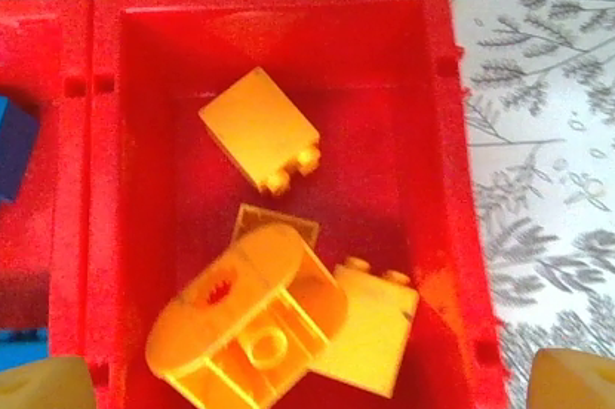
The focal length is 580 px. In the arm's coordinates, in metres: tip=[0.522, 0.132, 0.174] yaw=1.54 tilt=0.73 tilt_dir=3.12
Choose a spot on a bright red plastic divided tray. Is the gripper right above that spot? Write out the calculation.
Bright red plastic divided tray: at (362, 51)
Spot straight below the gripper: (312, 357)
Gap right in the image ≈ 0.022 m
Gap up in the image ≈ 0.114 m
Image right, in the arm's axes = (cos(yaw), sin(yaw)) = (cos(1.54), sin(1.54)) = (0.031, 1.000)
Image up, in the arm's axes = (-sin(yaw), cos(yaw)) = (-1.000, 0.031)
Move = gap right · image right + gap up · image up = 0.022 · (0.031, 1.000) + 0.114 · (-1.000, 0.031) = (-0.113, 0.026) m
Target = tip + move = (0.522, 0.132) + (-0.113, 0.026) = (0.409, 0.158) m
Length of the move = √((-0.113)² + 0.026²) = 0.116 m
Lined up (within 0.02 m)? 0.116 ≥ 0.02, so no
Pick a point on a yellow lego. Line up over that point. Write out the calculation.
Yellow lego: at (252, 120)
Spot straight below the gripper: (312, 357)
Gap right in the image ≈ -0.023 m
Gap up in the image ≈ 0.088 m
Image right, in the arm's axes = (cos(yaw), sin(yaw)) = (cos(1.54), sin(1.54)) = (0.031, 1.000)
Image up, in the arm's axes = (-sin(yaw), cos(yaw)) = (-1.000, 0.031)
Move = gap right · image right + gap up · image up = -0.023 · (0.031, 1.000) + 0.088 · (-1.000, 0.031) = (-0.089, -0.020) m
Target = tip + move = (0.522, 0.132) + (-0.089, -0.020) = (0.433, 0.112) m
Length of the move = √((-0.089)² + (-0.020)²) = 0.091 m
Lined up already (within 0.02 m)? 0.091 ≥ 0.02, so no
